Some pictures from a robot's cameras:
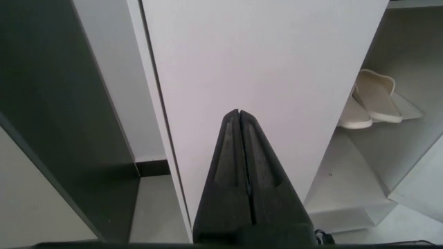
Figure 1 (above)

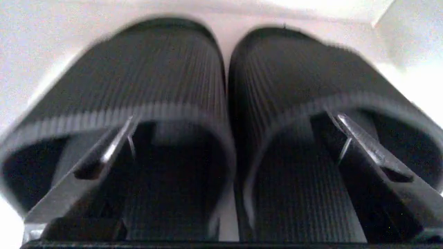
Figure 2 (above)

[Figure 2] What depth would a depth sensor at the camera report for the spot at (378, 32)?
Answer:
around 23.2 centimeters
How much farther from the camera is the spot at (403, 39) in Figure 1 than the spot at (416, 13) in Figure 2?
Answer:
27.1 centimeters
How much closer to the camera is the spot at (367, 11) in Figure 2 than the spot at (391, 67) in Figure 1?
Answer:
27.6 centimeters
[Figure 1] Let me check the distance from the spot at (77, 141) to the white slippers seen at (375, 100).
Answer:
around 57.8 centimeters
